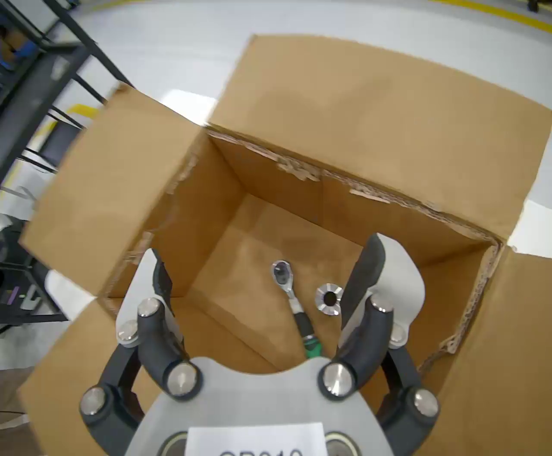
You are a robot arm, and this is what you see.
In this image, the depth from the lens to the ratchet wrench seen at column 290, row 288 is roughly 30 cm.
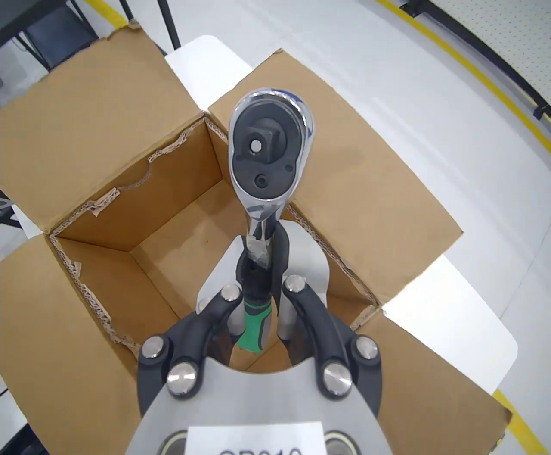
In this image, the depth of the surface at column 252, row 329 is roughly 14 cm.
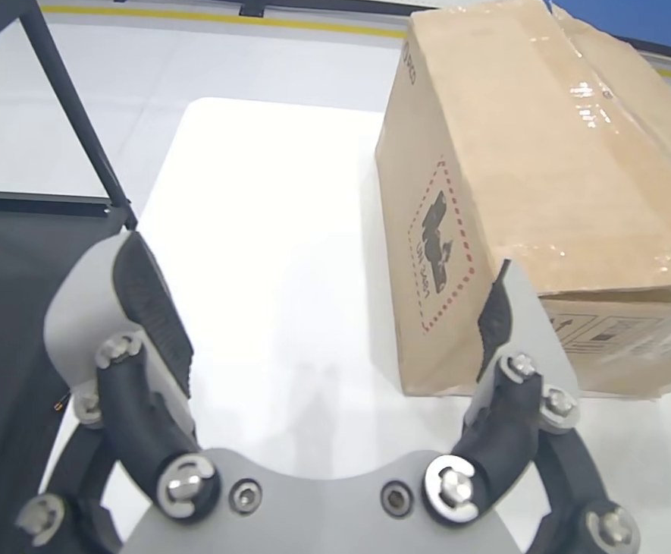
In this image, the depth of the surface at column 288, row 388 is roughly 29 cm.
